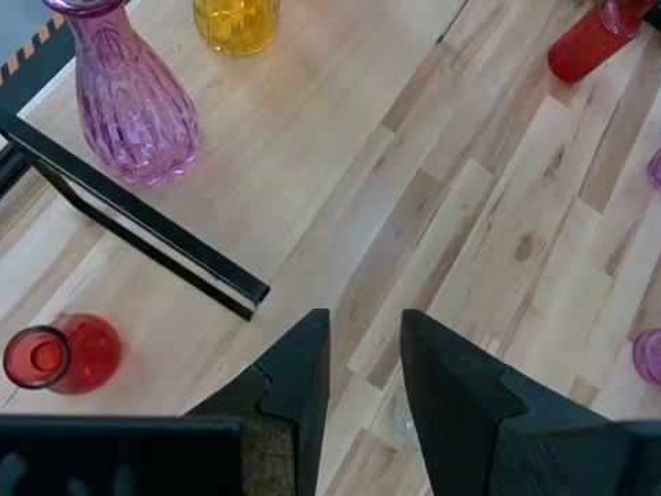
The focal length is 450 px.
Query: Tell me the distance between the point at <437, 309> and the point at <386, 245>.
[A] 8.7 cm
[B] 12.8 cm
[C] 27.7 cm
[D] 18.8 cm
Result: [A] 8.7 cm
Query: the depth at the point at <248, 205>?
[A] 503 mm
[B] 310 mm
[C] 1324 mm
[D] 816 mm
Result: [B] 310 mm
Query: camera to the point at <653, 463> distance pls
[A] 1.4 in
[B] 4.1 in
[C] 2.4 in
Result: [A] 1.4 in
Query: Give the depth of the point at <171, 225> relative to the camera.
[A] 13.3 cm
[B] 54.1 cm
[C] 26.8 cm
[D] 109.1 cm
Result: [C] 26.8 cm
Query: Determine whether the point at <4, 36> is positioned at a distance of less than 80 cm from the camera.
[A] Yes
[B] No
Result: [B] No
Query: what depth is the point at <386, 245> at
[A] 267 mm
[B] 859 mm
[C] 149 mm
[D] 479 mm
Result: [D] 479 mm
